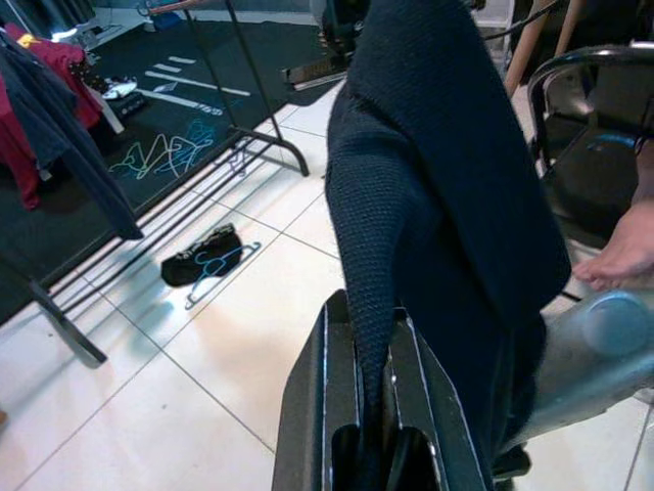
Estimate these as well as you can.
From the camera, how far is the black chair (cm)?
About 69.4 cm from the camera.
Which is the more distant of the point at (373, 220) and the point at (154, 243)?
That's the point at (154, 243).
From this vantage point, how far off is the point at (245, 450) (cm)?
Depth: 90.7 cm.
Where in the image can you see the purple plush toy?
I'd need a view that shows the purple plush toy, and this one doesn't.
